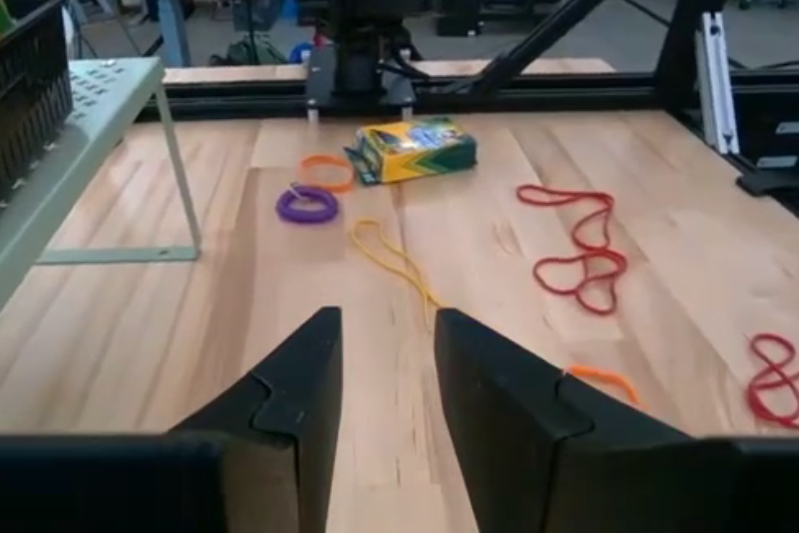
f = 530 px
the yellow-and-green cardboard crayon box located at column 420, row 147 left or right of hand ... right
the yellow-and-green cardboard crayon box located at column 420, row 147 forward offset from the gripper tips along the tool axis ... 40.5 centimeters
